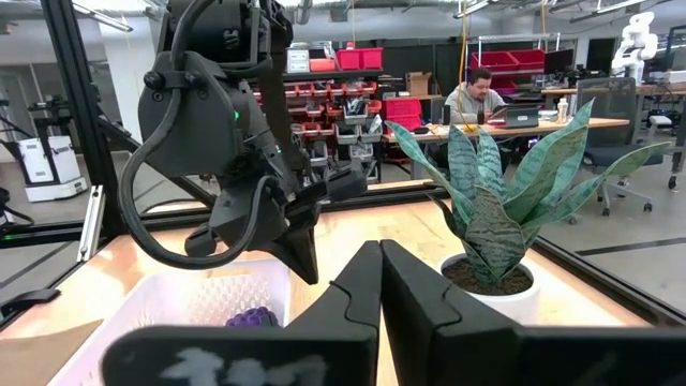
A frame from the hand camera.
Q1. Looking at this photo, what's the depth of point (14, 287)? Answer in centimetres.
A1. 193.7cm

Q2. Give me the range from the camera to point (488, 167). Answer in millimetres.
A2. 332mm

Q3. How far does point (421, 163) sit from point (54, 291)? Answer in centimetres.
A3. 51.3cm

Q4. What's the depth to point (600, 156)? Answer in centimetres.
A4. 233.0cm

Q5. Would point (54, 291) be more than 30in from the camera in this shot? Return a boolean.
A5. False

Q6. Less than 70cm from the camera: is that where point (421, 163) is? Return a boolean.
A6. True

